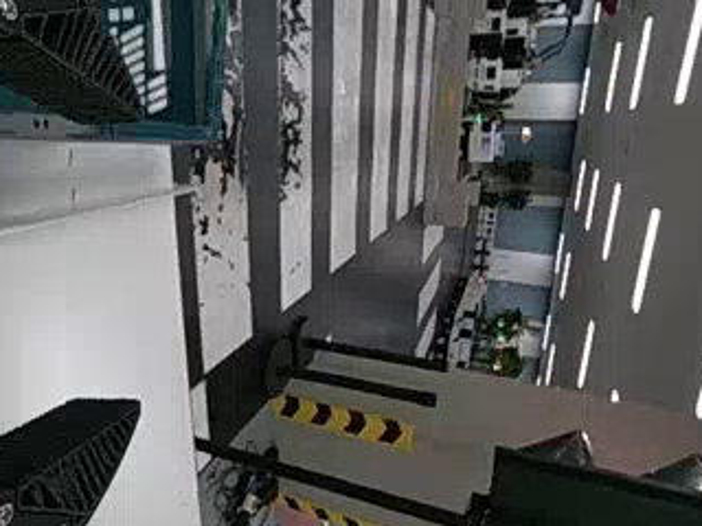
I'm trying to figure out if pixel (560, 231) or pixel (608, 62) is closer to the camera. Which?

pixel (608, 62)

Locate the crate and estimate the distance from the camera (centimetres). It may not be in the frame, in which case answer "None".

(183, 66), 35 centimetres

